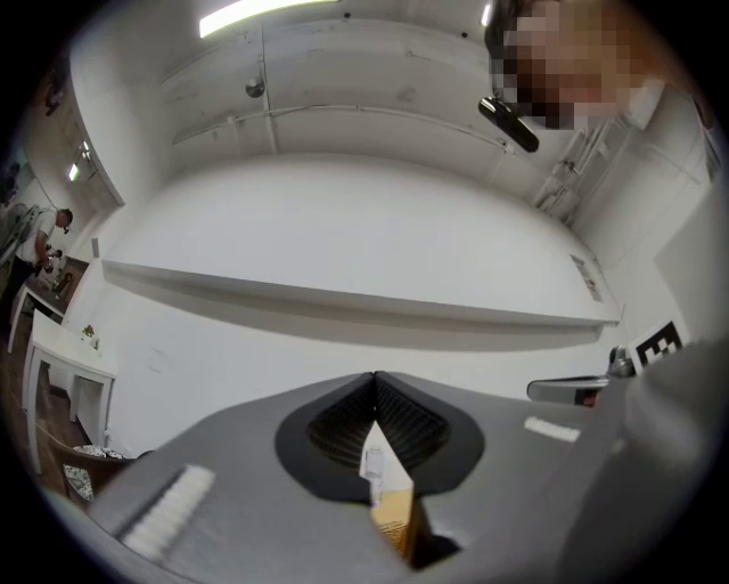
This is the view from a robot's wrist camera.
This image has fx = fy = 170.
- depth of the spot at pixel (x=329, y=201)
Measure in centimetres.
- The depth is 93.7 centimetres.
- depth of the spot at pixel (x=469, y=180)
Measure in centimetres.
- The depth is 146.6 centimetres.
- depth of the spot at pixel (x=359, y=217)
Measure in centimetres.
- The depth is 87.4 centimetres.
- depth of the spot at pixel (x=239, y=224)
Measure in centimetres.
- The depth is 78.3 centimetres.
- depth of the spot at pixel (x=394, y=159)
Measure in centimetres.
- The depth is 146.6 centimetres.
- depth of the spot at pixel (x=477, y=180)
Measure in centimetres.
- The depth is 149.4 centimetres.
